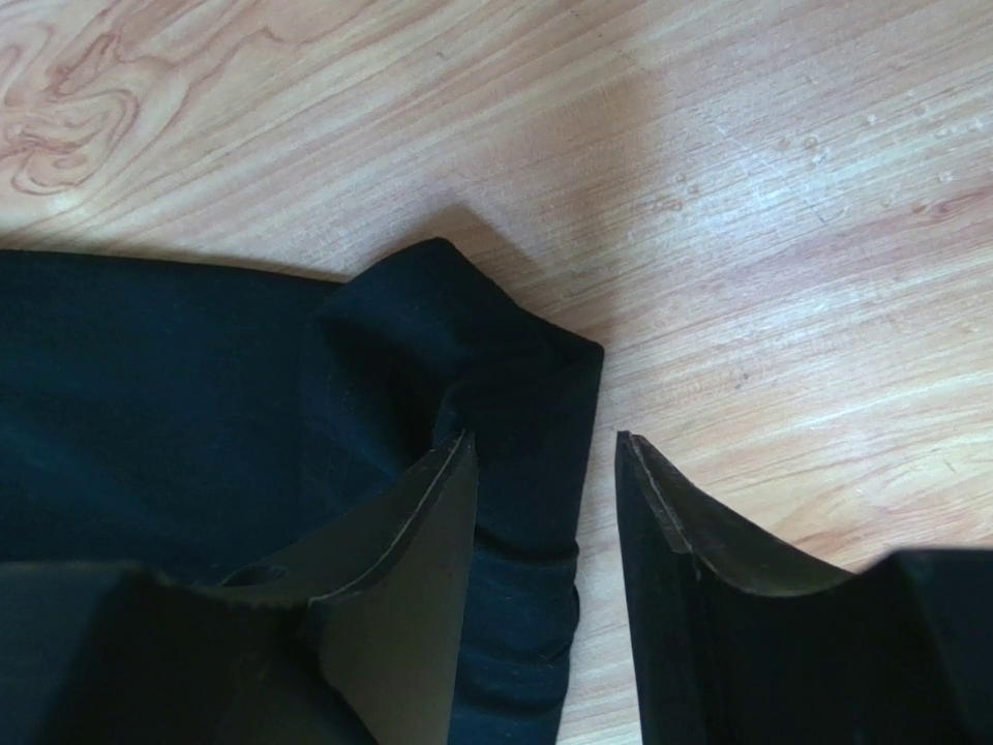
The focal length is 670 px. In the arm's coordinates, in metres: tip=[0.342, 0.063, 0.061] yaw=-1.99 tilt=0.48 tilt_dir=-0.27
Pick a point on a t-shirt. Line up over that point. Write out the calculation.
T-shirt: at (514, 373)
Spot straight below the gripper: (555, 382)
Error right in the image ≈ -0.011 m
Error up in the image ≈ 0.003 m
Image right, in the arm's axes = (cos(yaw), sin(yaw)) = (cos(-1.99), sin(-1.99)) = (-0.407, -0.913)
Image up, in the arm's axes = (-sin(yaw), cos(yaw)) = (0.913, -0.407)
Move = error right × image right + error up × image up = -0.011 × (-0.407, -0.913) + 0.003 × (0.913, -0.407) = (0.007, 0.009) m
Goal = tip + move = (0.342, 0.063) + (0.007, 0.009) = (0.349, 0.072) m
Length of the move = √(0.007² + 0.009²) = 0.011 m
Lined up to begin with (within 0.02 m)? 0.011 < 0.02, so yes
